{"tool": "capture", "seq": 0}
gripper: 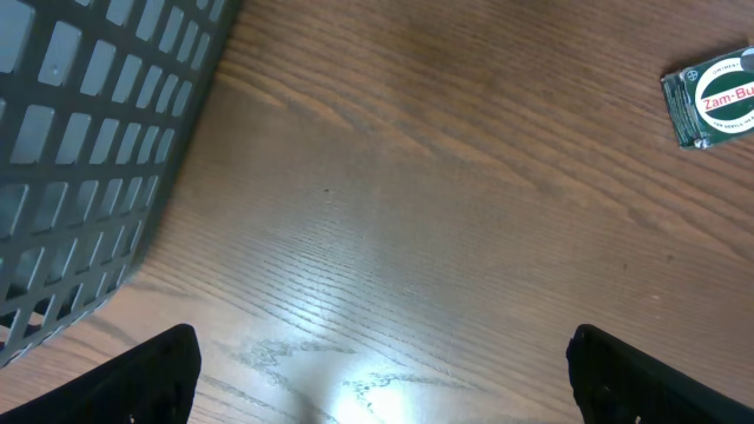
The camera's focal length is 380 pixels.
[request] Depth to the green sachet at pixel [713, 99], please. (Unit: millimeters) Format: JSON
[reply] {"value_mm": 285}
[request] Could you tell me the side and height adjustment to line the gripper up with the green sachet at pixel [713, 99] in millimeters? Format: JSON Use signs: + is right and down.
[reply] {"right_mm": 251, "down_mm": -24}
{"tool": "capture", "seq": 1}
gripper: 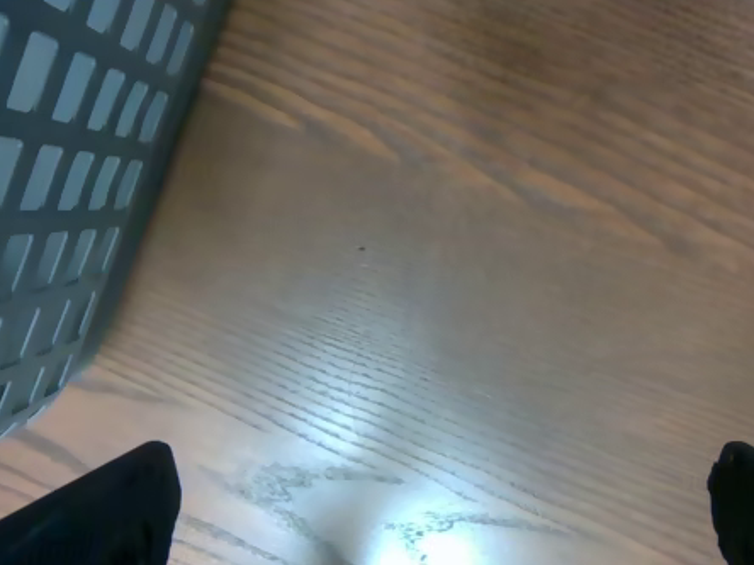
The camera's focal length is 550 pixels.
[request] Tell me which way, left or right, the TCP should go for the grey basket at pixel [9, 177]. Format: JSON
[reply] {"value": "left"}
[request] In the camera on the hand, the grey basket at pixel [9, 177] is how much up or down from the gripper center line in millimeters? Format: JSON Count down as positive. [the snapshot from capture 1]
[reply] {"down_mm": -22}
